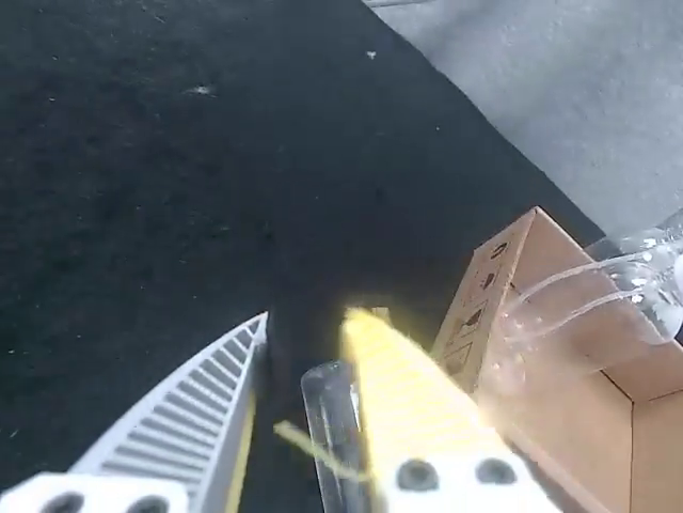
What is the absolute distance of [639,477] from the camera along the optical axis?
0.287 m

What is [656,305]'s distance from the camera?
221mm

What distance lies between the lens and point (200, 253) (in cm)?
21.6

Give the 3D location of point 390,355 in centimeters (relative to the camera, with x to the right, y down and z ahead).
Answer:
(1.4, 2.4, 11.4)

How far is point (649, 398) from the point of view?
314 millimetres

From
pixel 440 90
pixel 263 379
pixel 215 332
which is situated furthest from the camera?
pixel 440 90

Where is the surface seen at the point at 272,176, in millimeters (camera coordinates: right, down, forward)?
(-31, -41, 262)

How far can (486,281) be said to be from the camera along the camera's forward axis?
0.878 ft

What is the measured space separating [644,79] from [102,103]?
42.8 centimetres

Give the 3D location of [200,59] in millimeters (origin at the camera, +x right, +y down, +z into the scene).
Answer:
(-74, -111, 278)

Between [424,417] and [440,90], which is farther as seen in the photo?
[440,90]

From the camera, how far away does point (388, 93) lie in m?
0.368

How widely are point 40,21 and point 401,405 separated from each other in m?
0.250

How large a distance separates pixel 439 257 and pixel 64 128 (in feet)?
0.694

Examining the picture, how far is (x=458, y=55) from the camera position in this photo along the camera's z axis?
0.465 meters

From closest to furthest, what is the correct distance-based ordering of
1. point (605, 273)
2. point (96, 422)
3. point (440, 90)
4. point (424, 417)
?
1. point (424, 417)
2. point (96, 422)
3. point (605, 273)
4. point (440, 90)

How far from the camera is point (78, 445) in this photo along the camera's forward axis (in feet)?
0.518

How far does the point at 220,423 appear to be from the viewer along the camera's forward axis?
0.091 metres

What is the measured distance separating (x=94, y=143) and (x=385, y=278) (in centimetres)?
15.8

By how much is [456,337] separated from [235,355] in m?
0.157

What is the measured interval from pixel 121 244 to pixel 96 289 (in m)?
0.022

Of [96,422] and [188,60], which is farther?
[188,60]
